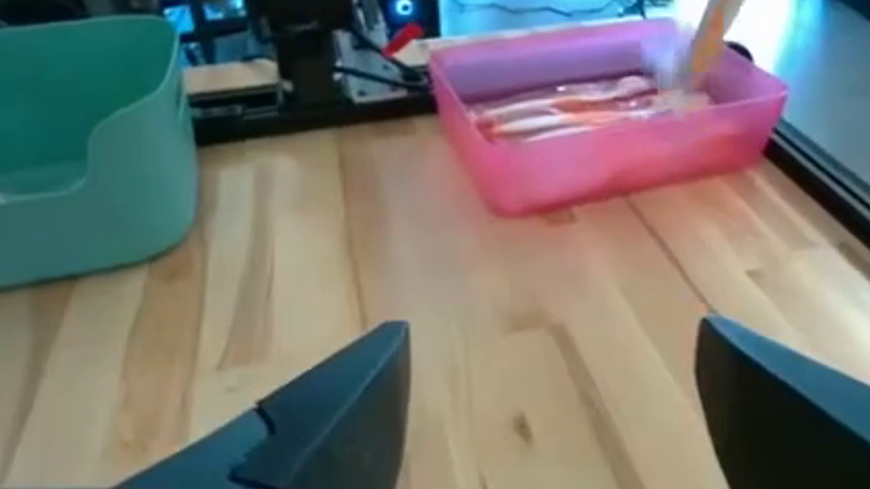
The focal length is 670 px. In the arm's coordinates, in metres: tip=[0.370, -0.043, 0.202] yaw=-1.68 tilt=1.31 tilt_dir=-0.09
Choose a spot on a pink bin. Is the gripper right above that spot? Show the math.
Pink bin: pixel (543, 174)
Going straight down, the gripper lands: below the image
Gap right in the image ≈ 0.006 m
Gap up in the image ≈ 0.344 m
Image right, in the arm's axes = (cos(yaw), sin(yaw)) = (cos(-1.68), sin(-1.68)) = (-0.109, -0.994)
Image up, in the arm's axes = (-sin(yaw), cos(yaw)) = (0.994, -0.109)
Move = gap right * image right + gap up * image up = 0.006 * (-0.109, -0.994) + 0.344 * (0.994, -0.109) = (0.341, -0.043) m
Goal = tip + move = (0.370, -0.043) + (0.341, -0.043) = (0.711, -0.086) m
Distance to move = sqrt(0.341^2 + (-0.043)^2) = 0.344 m
Lined up (within 0.02 m)? 0.344 >= 0.02, so no
